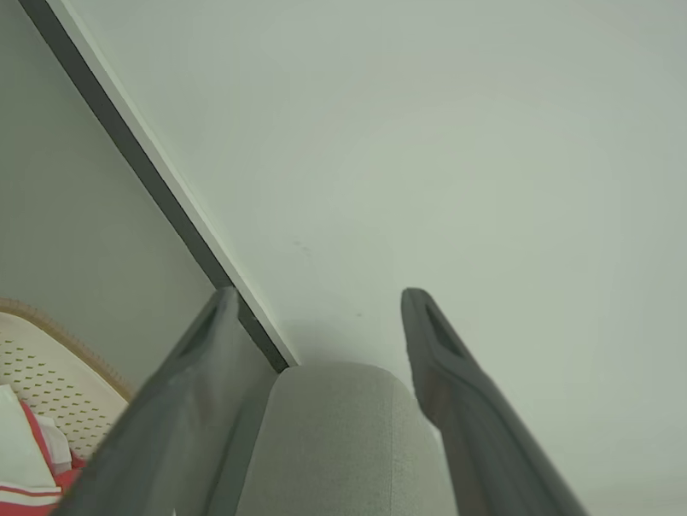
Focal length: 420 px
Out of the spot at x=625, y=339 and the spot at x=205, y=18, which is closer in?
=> The spot at x=205, y=18.
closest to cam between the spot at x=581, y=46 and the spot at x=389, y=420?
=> The spot at x=581, y=46.
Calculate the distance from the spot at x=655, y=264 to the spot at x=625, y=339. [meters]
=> 0.173 m.
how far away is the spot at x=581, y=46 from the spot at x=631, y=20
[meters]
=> 0.058 m.
